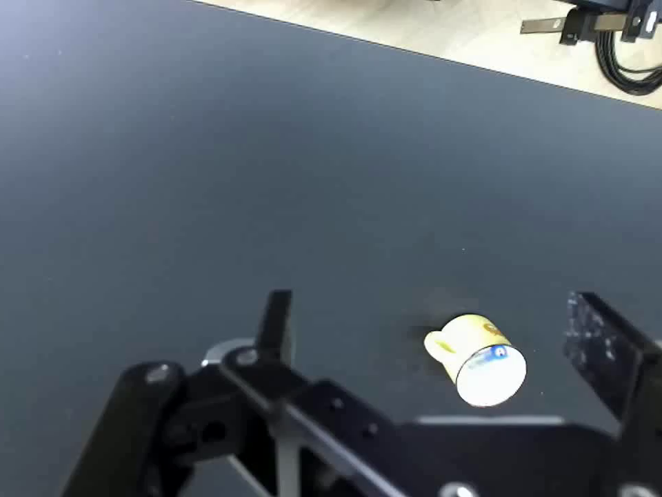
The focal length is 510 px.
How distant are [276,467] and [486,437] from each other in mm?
41

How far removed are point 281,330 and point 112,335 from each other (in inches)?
22.19

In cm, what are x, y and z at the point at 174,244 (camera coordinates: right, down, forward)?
(-18.2, -0.4, 59.0)

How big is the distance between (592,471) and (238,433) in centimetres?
7.2

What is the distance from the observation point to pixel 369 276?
0.648 m

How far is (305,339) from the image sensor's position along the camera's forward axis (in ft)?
2.202

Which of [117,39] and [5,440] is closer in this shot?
[117,39]

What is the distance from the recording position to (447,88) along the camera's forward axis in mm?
564

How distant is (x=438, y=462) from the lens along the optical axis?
7.6cm

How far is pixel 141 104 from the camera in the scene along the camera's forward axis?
1.708ft

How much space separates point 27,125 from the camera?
0.513m

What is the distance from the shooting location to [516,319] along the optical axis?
0.714 metres

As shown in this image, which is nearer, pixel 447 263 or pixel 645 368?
pixel 645 368

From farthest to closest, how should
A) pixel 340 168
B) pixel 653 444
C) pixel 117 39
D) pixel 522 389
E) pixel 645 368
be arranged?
pixel 522 389 → pixel 340 168 → pixel 117 39 → pixel 645 368 → pixel 653 444

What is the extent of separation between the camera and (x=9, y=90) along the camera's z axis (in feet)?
1.629

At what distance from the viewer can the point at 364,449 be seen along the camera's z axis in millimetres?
81

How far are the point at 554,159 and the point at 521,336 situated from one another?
0.259 m

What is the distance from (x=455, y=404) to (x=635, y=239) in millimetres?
345

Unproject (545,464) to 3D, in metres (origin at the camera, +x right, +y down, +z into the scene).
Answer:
(0.036, 0.037, 0.085)

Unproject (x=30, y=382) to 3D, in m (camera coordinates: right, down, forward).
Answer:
(-0.372, 0.166, 0.632)

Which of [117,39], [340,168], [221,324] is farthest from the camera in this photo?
[221,324]

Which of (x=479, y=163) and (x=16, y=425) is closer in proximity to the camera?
(x=479, y=163)

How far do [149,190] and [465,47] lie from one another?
4.316 feet
